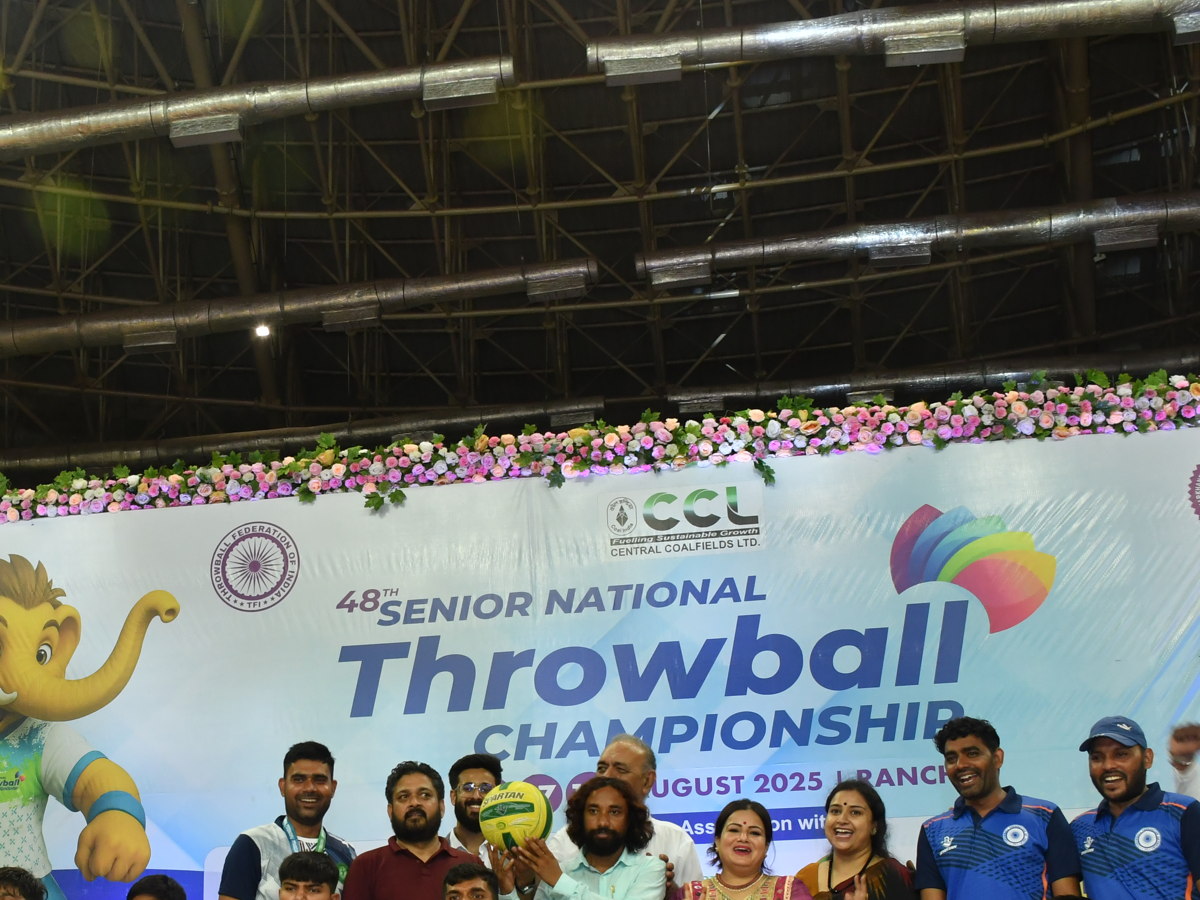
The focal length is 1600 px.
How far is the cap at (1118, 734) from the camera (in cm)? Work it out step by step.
Edges: (1079, 746), (1148, 743)
Actual size: about 20.8 cm
Apparent size = sqrt((1148 - 1079)^2 + (746 - 743)^2) = 69 px
Depth = focal length * actual size / apparent size = 1600 * 20.8 / 69 = 482.3 cm
